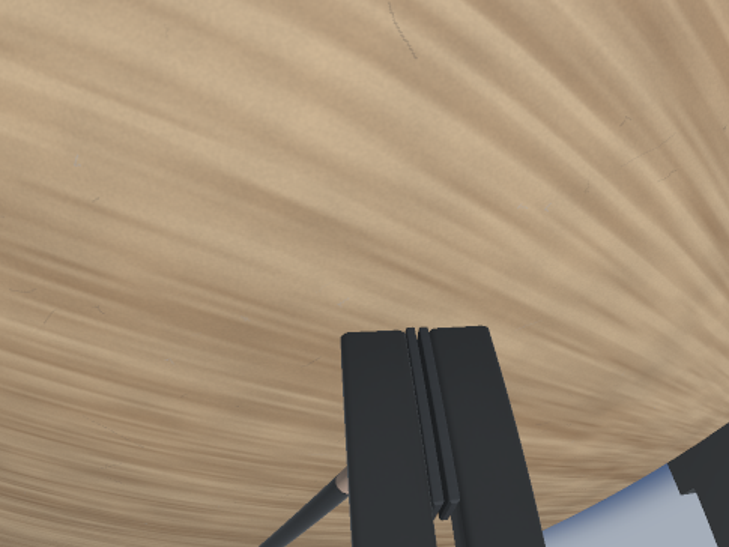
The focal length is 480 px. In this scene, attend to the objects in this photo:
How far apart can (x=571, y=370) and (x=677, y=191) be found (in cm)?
7.1

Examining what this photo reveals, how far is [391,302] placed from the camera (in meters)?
0.11

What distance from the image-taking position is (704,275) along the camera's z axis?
12.4cm

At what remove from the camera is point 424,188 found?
0.09 metres

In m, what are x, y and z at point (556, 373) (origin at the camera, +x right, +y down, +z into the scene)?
(0.062, 0.032, 0.146)

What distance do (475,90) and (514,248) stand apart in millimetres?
39

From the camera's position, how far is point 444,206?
0.295ft

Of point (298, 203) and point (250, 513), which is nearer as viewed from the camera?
point (298, 203)

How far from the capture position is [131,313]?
96 mm

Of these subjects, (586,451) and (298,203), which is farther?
(586,451)

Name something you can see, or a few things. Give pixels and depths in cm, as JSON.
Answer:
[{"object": "pen", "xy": [307, 516], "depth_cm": 18.5}]

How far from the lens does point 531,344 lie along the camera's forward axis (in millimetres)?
130

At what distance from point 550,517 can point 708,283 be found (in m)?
0.27

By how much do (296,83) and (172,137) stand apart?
0.02m

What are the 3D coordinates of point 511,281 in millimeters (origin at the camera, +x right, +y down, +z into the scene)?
(34, 2, 109)

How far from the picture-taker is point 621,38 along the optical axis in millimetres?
69

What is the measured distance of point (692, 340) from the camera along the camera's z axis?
0.15 meters
